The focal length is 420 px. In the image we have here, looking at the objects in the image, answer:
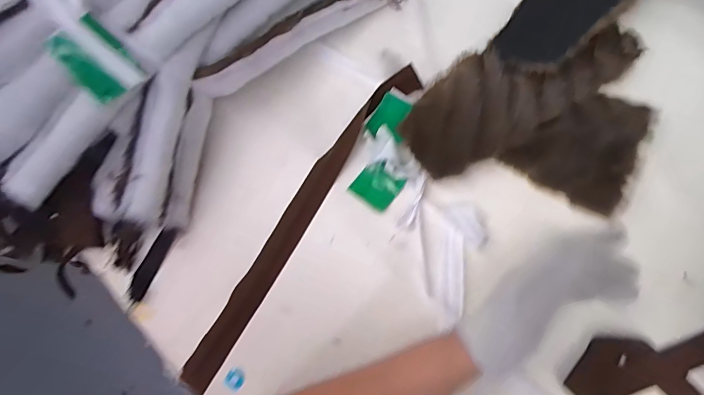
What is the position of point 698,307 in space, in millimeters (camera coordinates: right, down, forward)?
(320, 101, 362)

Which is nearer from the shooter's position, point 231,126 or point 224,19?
point 224,19

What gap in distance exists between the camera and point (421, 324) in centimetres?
38.5

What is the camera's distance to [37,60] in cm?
35.6

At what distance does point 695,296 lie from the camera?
0.365 metres

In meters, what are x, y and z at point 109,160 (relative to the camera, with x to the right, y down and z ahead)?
(-0.227, -0.034, 0.405)

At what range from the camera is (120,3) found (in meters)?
0.362

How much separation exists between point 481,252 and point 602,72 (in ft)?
0.736

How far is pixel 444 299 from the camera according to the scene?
1.278ft

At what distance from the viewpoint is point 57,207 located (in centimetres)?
38.9

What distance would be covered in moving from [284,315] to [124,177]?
0.199 meters

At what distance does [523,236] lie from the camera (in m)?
0.404

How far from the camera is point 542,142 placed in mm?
414

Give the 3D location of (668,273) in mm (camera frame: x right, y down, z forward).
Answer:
(298, 71, 374)

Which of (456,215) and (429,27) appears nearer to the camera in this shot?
(456,215)

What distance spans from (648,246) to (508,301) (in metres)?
0.163

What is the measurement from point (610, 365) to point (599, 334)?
28mm

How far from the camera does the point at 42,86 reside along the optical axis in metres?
0.362

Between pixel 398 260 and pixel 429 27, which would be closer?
pixel 398 260

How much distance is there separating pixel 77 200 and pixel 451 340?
361 mm

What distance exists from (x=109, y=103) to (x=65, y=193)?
0.093 m
